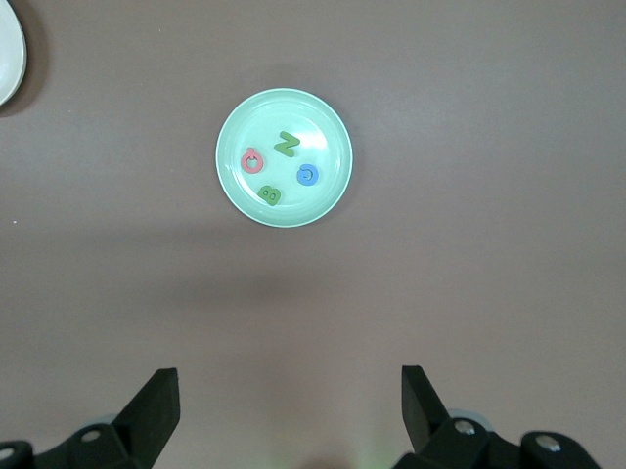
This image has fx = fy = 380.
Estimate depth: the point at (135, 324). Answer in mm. 625
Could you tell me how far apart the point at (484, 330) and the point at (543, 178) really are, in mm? 255
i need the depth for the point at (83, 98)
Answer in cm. 56.3
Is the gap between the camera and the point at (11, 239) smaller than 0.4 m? nope
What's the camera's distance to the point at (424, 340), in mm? 618
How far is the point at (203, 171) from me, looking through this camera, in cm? 57.8
